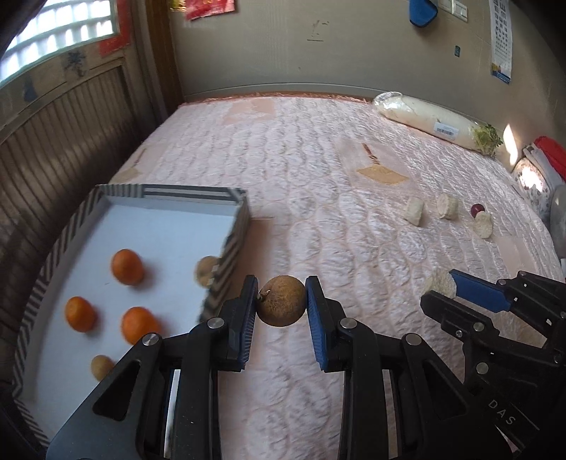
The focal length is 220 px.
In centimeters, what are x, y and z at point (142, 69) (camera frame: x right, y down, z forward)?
(-40.2, -47.4, 40.8)

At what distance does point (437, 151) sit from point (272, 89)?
0.547m

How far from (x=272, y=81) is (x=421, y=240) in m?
0.668

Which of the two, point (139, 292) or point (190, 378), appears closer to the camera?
point (190, 378)

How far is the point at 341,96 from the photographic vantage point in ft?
1.562

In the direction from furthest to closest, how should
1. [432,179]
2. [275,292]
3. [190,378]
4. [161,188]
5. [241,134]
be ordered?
1. [241,134]
2. [432,179]
3. [161,188]
4. [275,292]
5. [190,378]

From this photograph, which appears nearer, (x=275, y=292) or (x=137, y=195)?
(x=275, y=292)

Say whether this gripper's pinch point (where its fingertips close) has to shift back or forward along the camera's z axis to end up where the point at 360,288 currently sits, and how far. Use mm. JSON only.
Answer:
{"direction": "forward", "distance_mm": 32}

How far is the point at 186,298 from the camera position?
15.9cm

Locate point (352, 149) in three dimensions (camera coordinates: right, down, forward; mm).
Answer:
(108, -122, 296)

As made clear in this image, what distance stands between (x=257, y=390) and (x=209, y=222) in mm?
157

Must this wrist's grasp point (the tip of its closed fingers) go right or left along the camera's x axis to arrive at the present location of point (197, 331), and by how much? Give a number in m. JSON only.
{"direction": "left", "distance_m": 0.031}

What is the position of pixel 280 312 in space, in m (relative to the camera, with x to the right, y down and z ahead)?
(0.000, 0.039, 0.099)

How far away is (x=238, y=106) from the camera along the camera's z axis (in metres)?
0.425

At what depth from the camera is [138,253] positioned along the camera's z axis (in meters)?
0.185

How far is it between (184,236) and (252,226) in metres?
0.068

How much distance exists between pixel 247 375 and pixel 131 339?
0.087 m

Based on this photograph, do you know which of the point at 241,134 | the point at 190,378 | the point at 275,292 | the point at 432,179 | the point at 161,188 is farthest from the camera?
the point at 241,134

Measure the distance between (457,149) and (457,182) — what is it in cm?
15.7

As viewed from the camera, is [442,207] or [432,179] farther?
[432,179]

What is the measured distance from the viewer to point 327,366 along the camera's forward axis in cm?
6.6

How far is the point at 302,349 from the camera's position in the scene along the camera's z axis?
0.135m

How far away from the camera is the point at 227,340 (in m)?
0.074

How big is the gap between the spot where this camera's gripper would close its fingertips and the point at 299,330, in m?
0.041

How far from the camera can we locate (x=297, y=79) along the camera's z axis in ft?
1.926

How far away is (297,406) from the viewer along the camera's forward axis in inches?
4.28

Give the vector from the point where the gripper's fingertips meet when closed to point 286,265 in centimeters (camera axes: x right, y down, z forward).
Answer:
(0.5, -0.6, 4.8)
